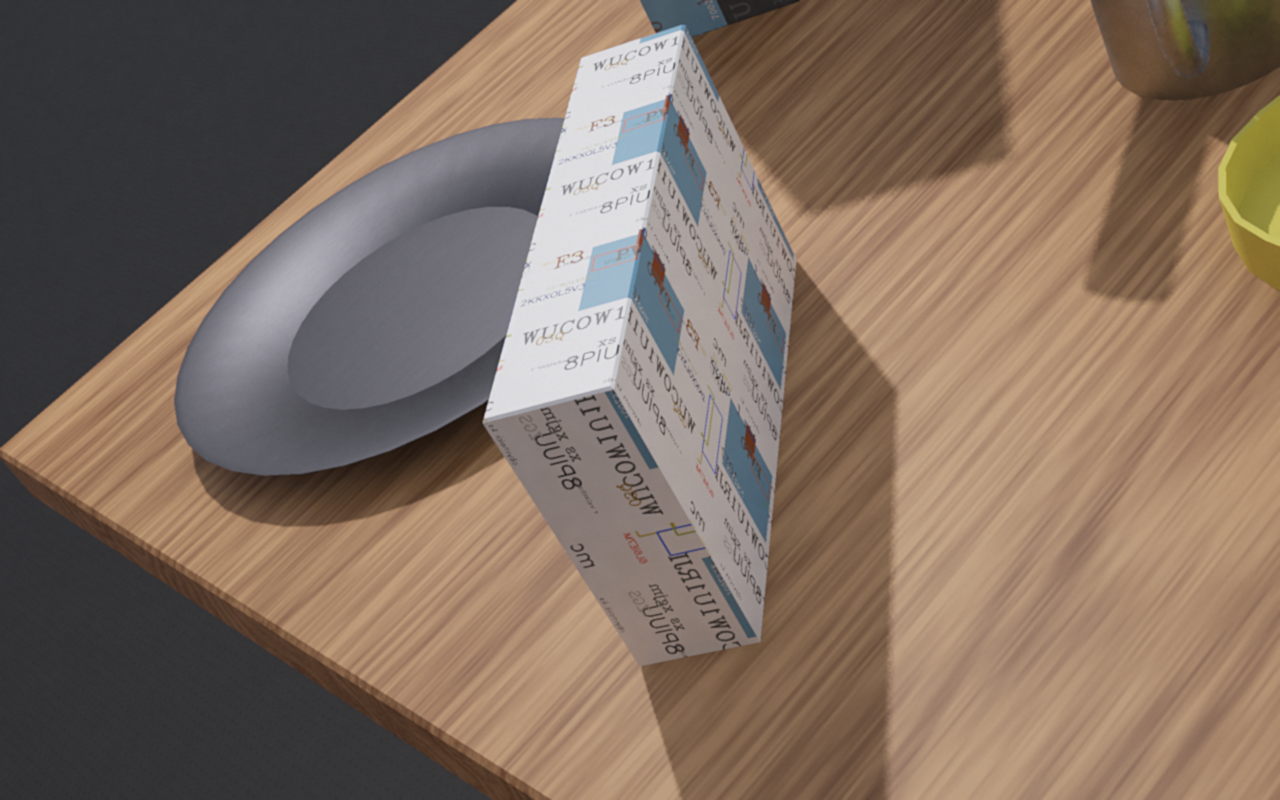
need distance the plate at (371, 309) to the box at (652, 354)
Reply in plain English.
Looks like 26.8 cm.

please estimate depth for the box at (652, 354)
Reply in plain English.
48.9 cm or so.

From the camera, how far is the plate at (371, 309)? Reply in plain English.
About 73.3 cm.

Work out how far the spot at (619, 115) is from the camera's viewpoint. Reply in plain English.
55.9 cm, roughly.

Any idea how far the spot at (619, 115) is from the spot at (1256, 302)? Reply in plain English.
Around 19.2 cm, point to point.

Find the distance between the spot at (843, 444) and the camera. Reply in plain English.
The camera is 56.1 cm from the spot at (843, 444).

